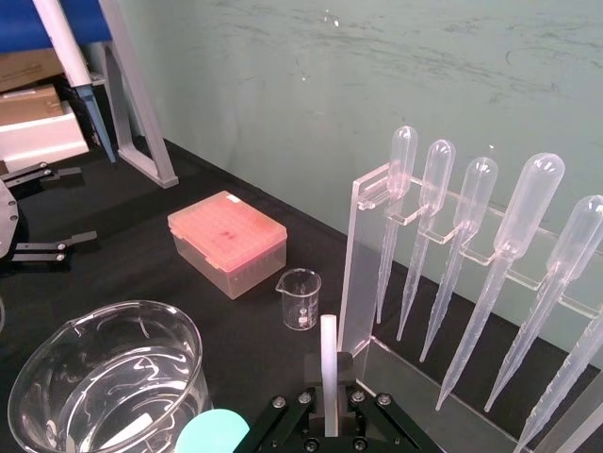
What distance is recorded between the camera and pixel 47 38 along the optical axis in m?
0.434

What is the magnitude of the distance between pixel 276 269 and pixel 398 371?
175 millimetres

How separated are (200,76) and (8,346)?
2.880 feet

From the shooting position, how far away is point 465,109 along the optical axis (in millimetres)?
564

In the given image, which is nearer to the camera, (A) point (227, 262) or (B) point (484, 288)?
(B) point (484, 288)

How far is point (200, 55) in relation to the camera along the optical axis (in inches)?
38.97

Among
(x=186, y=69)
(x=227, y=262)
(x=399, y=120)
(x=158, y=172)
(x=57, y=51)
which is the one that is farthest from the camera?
(x=186, y=69)

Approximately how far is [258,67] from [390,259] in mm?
737

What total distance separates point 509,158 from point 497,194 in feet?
0.202

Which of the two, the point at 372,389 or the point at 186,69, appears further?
the point at 186,69

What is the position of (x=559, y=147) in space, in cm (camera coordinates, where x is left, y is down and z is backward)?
(-34.4, -11.5, -49.8)

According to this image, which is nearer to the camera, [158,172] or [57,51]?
[57,51]

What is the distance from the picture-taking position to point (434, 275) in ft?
2.294

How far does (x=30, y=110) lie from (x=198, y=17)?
89.2 centimetres

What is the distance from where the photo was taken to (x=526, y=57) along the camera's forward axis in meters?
0.480

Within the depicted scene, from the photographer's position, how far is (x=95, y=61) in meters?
1.584

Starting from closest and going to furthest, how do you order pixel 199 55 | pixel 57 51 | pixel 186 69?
pixel 57 51, pixel 199 55, pixel 186 69

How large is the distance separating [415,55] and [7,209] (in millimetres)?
567

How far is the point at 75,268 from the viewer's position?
0.433 meters

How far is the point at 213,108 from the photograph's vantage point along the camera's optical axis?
1.056m

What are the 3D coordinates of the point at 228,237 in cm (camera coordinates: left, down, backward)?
(8.2, 0.5, -39.5)

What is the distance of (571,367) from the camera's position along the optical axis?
0.604 feet

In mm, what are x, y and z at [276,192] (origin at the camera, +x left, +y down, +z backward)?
(78, -111, -1017)
